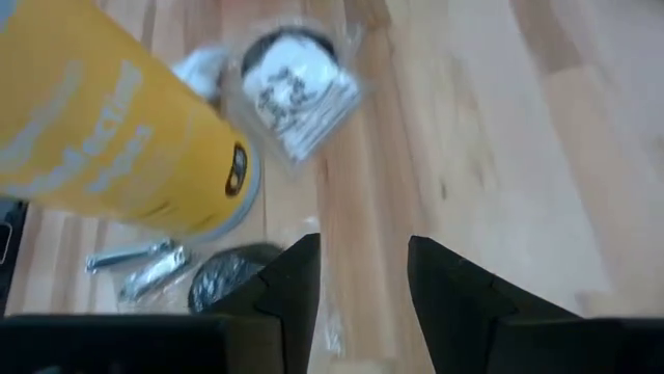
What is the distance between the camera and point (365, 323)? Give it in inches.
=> ~9.0 in
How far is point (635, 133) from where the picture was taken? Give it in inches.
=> ~8.5 in
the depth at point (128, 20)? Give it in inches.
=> ~15.8 in
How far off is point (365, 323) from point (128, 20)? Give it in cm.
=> ~43.5 cm
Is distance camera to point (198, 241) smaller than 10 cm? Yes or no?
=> No
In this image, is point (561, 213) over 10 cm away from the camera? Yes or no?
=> Yes
